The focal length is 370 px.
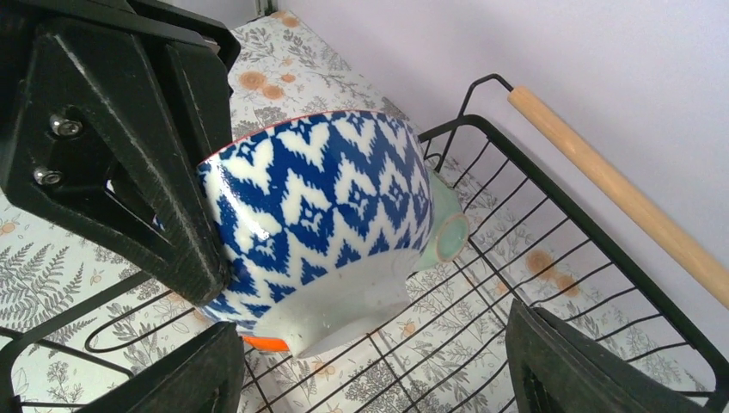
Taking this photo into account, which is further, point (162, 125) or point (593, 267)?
point (593, 267)

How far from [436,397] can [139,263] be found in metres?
0.36

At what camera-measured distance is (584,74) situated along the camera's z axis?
333 millimetres

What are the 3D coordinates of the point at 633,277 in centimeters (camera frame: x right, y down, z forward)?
(22.7, 5.8, 31.1)

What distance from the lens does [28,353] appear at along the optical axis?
1.177ft

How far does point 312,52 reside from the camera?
0.62 metres

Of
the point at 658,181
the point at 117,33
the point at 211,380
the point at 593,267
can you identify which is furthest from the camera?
the point at 593,267

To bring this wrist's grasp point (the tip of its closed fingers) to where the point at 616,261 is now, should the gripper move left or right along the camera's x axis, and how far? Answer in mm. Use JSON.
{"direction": "right", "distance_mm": 215}

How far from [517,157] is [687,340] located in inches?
7.88

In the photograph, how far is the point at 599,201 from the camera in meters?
0.39

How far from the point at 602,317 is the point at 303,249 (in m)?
0.48

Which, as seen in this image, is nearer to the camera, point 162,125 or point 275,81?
point 162,125

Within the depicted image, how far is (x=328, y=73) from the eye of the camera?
1.967 ft

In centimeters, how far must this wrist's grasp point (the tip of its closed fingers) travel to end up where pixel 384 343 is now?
33.0

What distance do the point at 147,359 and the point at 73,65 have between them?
365 mm

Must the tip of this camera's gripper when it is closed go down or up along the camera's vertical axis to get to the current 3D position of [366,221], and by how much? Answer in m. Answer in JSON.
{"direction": "up", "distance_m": 0.030}

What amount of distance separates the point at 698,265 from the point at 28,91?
15.20 inches

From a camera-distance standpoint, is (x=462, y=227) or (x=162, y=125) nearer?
(x=162, y=125)

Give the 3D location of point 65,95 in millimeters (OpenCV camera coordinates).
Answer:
(-79, -30, 96)

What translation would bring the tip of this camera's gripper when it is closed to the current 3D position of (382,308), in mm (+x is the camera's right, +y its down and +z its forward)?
(4, -2, 25)

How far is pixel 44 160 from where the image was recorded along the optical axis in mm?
108

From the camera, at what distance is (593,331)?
0.44 metres

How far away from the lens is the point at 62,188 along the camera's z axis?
0.378ft

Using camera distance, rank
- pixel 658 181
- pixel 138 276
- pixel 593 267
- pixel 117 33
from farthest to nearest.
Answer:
pixel 593 267 → pixel 658 181 → pixel 138 276 → pixel 117 33

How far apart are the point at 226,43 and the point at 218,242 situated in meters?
0.10

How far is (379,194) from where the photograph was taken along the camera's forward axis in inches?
4.47

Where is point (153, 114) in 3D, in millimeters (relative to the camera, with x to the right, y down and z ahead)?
(-59, -27, 102)
